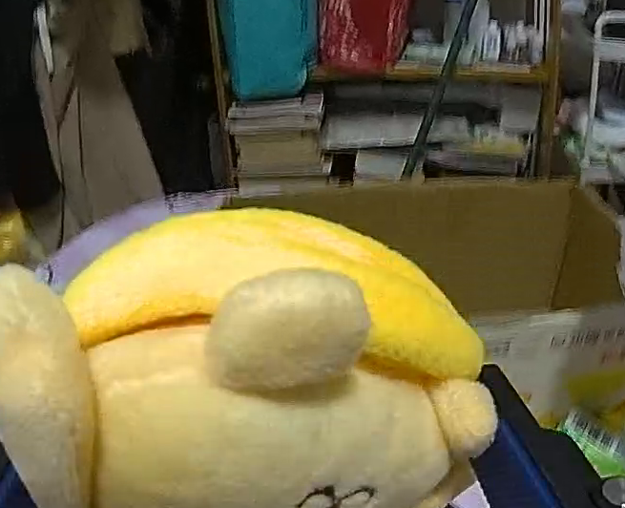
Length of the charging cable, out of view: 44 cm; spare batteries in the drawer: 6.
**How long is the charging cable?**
44 cm

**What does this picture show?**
A pale yellow plush toy with a bright yellow, banana-like piece lies in front of an open cardboard box, with cluttered shelves and hanging clothes behind it.

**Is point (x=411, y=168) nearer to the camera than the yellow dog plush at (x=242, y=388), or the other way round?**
The yellow dog plush at (x=242, y=388)

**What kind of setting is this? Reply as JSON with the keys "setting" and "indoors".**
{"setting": "cluttered room with shelves", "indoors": true}

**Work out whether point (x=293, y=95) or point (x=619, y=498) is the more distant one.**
Point (x=293, y=95)

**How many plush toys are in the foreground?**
There is one plush toy in the foreground.

